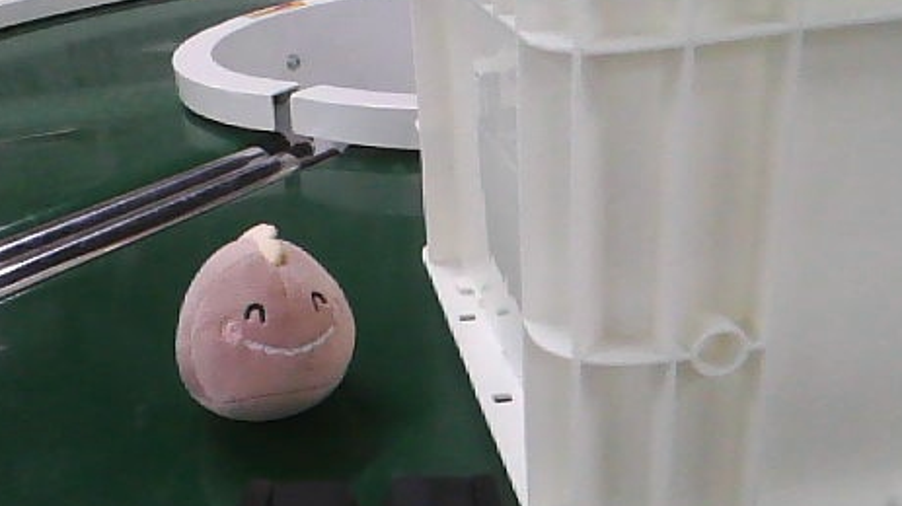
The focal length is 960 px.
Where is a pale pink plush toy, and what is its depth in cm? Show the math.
Pixel: (267, 333)
Edges: (196, 398), (324, 270)
Size in pixels = √((324 − 196)² + (398 − 270)²) = 181 px
Real size ≈ 7.6 cm
Depth = focal length × real size ÷ size in pixels = 960 × 7.6 ÷ 181 = 40.3 cm
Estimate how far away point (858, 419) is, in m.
0.31
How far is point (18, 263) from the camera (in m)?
0.61
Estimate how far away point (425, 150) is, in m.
0.49
